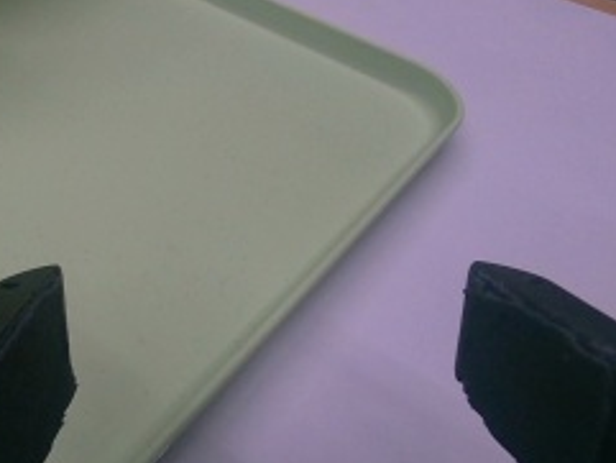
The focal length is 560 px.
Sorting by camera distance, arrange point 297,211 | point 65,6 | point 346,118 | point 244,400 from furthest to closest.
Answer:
point 65,6, point 346,118, point 297,211, point 244,400

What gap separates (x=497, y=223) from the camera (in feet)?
0.713

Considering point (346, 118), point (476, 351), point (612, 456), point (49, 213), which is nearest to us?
point (612, 456)

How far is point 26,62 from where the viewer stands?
220 millimetres

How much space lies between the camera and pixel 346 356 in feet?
0.524

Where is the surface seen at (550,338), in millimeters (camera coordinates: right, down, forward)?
(32, 15, 81)

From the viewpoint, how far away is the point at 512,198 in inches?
9.10

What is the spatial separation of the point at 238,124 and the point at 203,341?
0.336 feet

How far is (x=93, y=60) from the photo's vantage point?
0.763 ft

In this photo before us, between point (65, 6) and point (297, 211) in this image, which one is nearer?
point (297, 211)

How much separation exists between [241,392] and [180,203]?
7.1 cm

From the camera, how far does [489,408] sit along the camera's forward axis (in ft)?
0.307

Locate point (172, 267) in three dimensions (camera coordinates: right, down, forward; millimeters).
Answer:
(-41, 11, 165)

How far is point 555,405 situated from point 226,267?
0.108 m

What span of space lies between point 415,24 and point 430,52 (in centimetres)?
3.0

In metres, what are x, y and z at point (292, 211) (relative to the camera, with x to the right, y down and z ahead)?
(-0.006, -0.007, 0.194)

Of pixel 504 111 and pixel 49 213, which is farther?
pixel 504 111

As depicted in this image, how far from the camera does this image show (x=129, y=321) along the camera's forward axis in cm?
14.8

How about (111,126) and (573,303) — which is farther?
(111,126)

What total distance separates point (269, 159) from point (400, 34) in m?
0.143

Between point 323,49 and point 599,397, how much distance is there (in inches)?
8.93

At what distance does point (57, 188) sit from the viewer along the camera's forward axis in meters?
0.176

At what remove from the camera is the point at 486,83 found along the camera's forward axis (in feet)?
0.962
